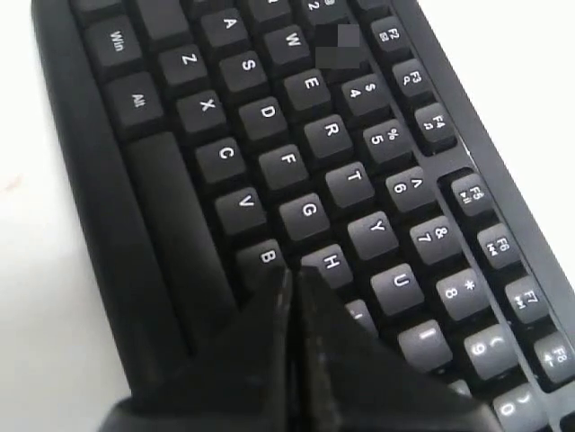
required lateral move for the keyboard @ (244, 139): Left
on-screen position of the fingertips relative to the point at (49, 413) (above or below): Above
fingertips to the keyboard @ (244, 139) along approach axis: 5 centimeters
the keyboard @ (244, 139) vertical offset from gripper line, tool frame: Up by 4 centimeters
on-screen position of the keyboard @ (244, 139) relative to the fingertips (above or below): Above
